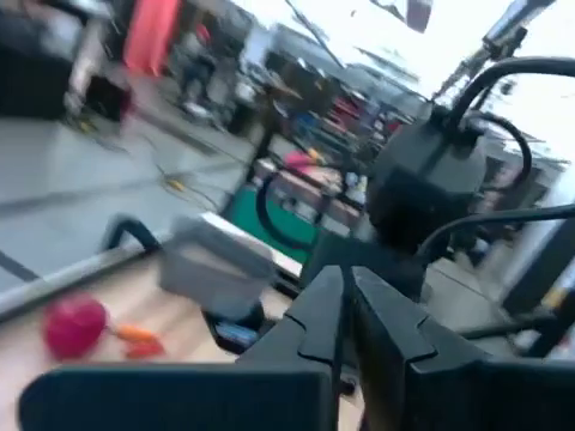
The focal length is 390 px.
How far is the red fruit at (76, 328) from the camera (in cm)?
46.4
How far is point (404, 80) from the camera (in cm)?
452.7
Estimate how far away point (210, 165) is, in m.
4.460
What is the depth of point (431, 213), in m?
0.224
